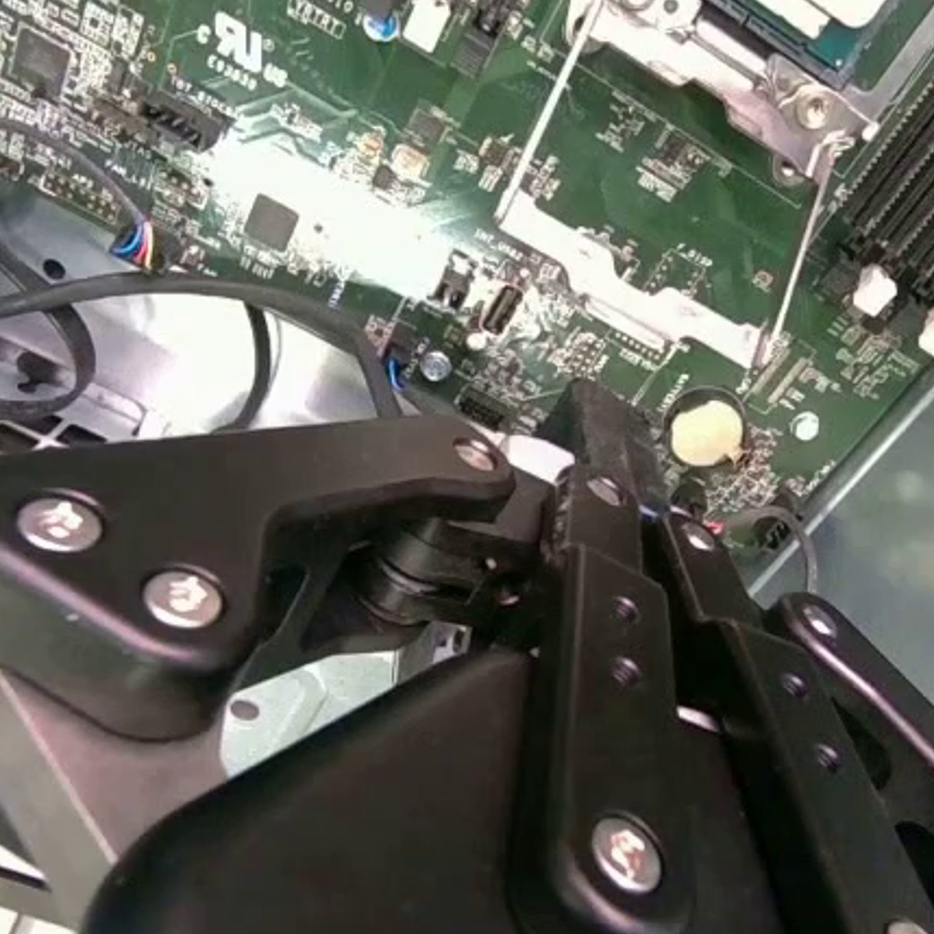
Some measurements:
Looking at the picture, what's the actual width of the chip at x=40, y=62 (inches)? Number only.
0.5
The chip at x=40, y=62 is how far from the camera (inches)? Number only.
7.5
